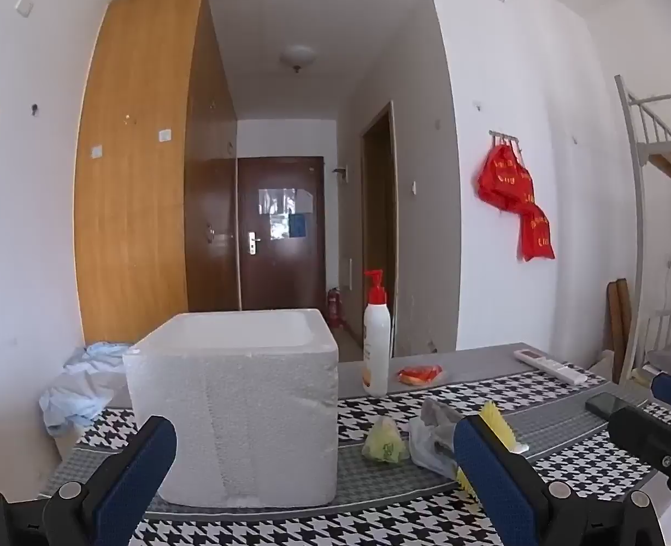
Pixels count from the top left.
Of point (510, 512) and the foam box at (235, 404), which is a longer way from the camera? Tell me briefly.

Probably the foam box at (235, 404).

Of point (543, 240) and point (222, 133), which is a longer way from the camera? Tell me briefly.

Probably point (222, 133).

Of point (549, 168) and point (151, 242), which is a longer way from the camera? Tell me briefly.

Probably point (549, 168).

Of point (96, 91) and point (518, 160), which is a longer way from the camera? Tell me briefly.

Probably point (518, 160).

